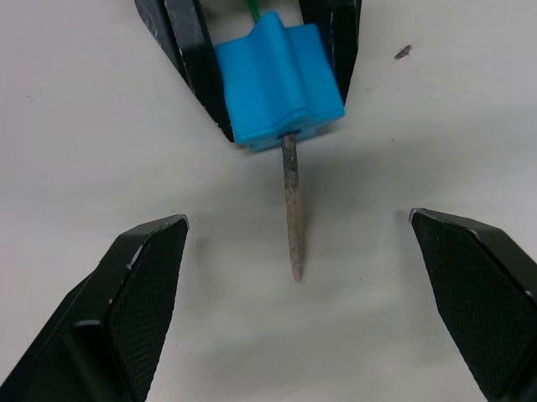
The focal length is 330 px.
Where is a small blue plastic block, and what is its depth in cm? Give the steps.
Position in the image: (280, 85)
Edge pixels: (262, 18), (291, 130)
Apparent size = √((291 - 262)² + (130 - 18)²) = 116 px
Physical size ≈ 3.2 cm
Distance = focal length · physical size / apparent size = 330 · 3.2 / 116 = 9.1 cm
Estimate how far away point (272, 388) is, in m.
0.11
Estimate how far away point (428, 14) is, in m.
0.11
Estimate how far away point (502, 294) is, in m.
0.06
